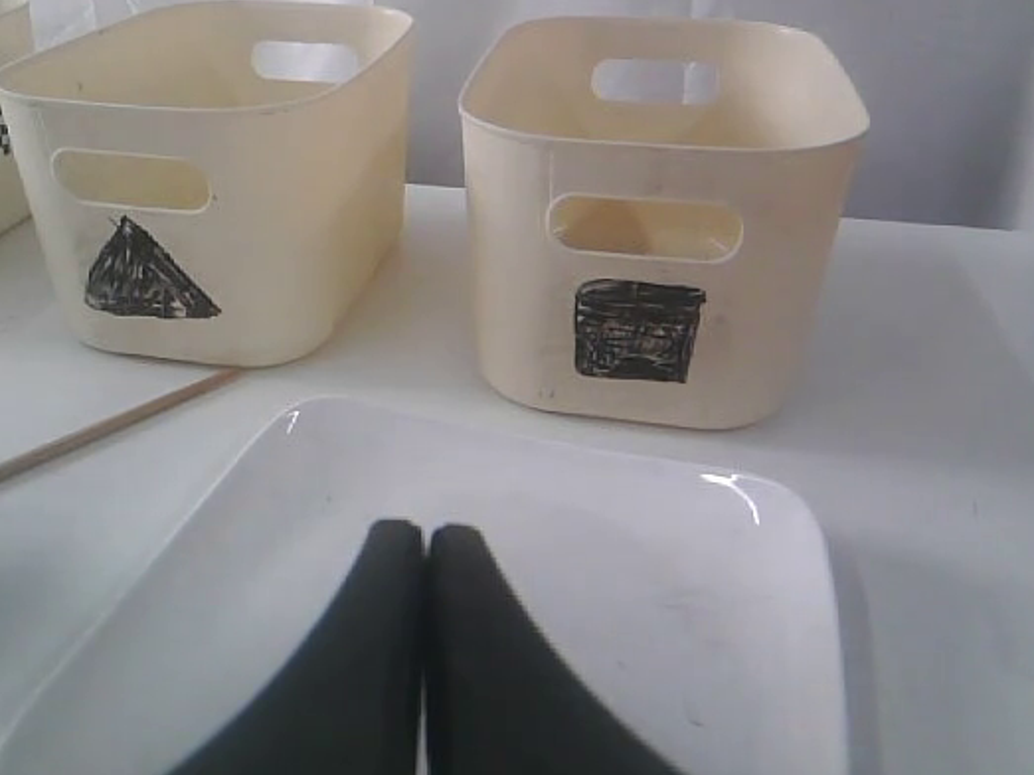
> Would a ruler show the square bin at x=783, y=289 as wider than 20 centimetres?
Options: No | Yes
No
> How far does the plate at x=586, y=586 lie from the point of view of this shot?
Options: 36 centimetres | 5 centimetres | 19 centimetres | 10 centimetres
36 centimetres
